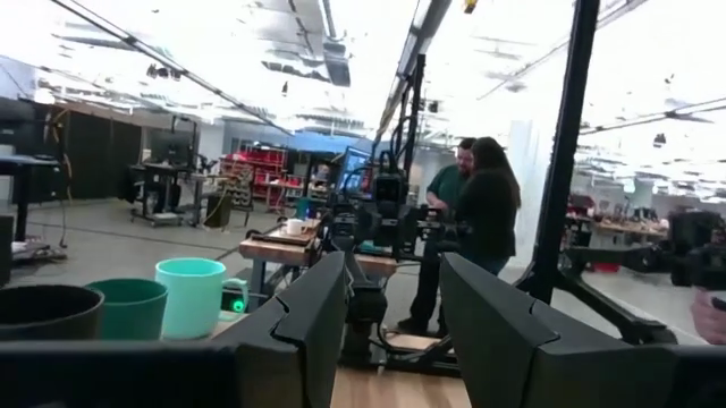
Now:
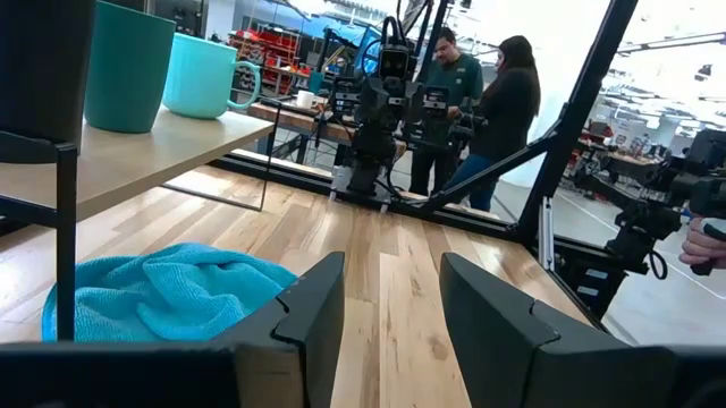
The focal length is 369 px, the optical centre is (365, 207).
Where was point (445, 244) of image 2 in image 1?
[447, 403]
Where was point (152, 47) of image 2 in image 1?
[147, 324]
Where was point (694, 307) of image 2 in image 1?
out of view
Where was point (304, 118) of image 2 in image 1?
[295, 250]
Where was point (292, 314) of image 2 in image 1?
on the gripper
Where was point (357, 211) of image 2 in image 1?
[354, 378]
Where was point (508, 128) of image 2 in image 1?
[493, 225]
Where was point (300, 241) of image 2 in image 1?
out of view
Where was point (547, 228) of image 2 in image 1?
hidden
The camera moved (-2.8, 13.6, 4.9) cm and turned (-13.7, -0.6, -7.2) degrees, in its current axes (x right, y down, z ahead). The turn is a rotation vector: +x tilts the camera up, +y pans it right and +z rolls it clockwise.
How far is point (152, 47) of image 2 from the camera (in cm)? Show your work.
Same point in image 1: (147, 324)
Lens distortion: small
With the camera's turn undone = (147, 324) rotated by (13.7, 0.6, 7.2) degrees = (153, 206)
Shift in y = 206 - 47 = 159 px
Pixels from centre = 206 - 207 = -1 px
Depth = (focal length · move down - pixels from centre · move ahead) / shift = (369 · 13.6 - (-1) · 4.9) / 159 = (5018.4 - (-4.9)) / 159 = 5023.3 / 159 = 31.6 cm
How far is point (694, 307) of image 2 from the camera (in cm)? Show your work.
Same point in image 1: out of view, so can't triangulate
Depth ≈ 301.4 cm
